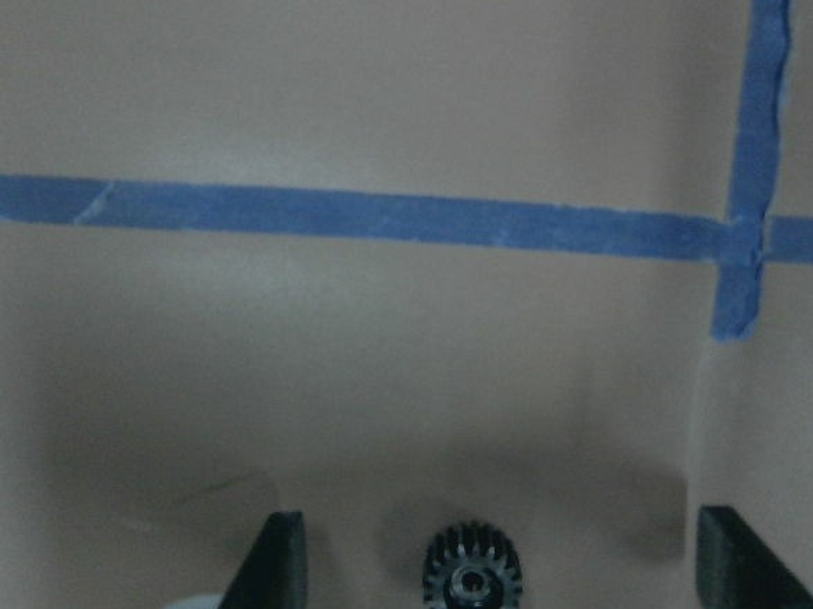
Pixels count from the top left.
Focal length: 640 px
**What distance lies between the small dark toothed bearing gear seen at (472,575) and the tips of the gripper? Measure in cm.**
1.9

